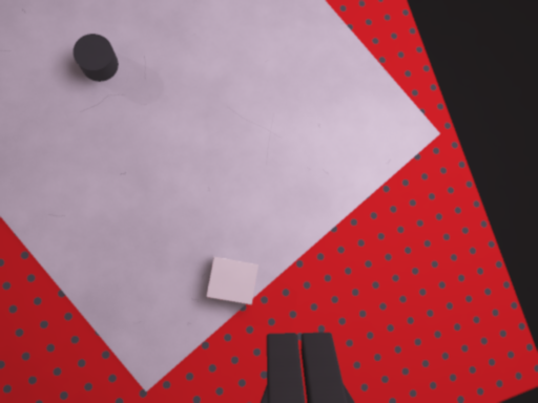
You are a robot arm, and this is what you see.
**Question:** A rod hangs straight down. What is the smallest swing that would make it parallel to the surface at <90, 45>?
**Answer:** ~90 degrees

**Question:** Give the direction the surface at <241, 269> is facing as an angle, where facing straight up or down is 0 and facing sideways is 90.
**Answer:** ~0 degrees

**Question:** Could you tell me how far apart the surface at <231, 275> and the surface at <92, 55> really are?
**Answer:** ~214 mm

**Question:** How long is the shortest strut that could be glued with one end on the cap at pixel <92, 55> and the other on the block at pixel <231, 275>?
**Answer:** ~179 mm

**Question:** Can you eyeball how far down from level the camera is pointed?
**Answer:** ~80 degrees

